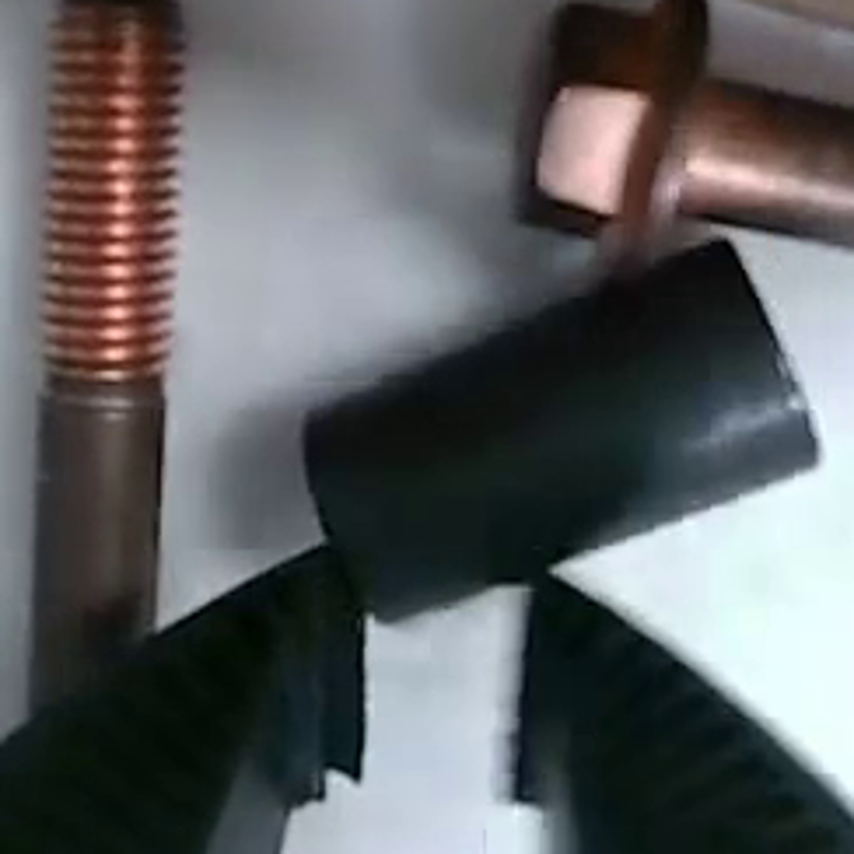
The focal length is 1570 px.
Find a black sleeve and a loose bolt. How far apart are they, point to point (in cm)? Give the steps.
Black sleeve: pixel (565, 425), depth ≈ 11.6 cm
Loose bolt: pixel (106, 295), depth ≈ 11.6 cm
Gap in the image plane ≈ 3.5 cm
Depth gap = 11.6 - 11.6 = 0.0 cm
Total distance = √(gap in the image plane² + depth gap²) = √(3.5² + 0.0²) = 3.5 cm
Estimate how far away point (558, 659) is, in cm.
11.7
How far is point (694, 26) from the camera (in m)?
0.103
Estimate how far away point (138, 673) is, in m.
0.116
